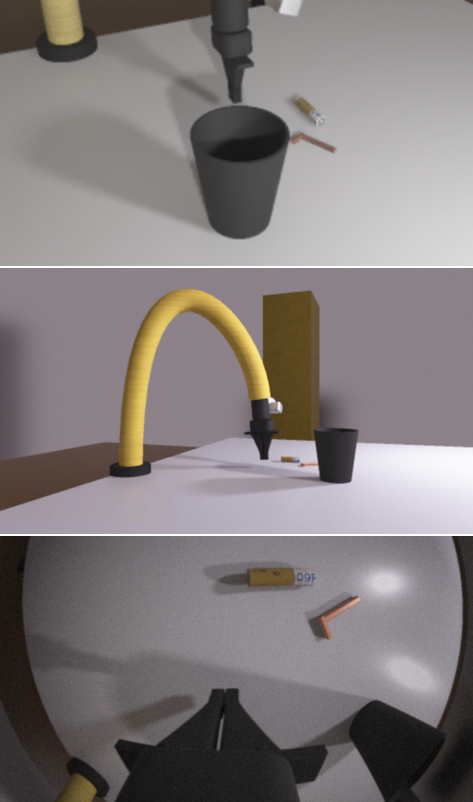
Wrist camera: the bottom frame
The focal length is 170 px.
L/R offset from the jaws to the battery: Right by 3.8 centimeters
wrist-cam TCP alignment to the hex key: Right by 8.9 centimeters / up by 6.2 centimeters
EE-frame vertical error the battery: Up by 8.3 centimeters
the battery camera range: 10.2 centimeters
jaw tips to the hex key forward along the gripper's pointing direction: 2.1 centimeters
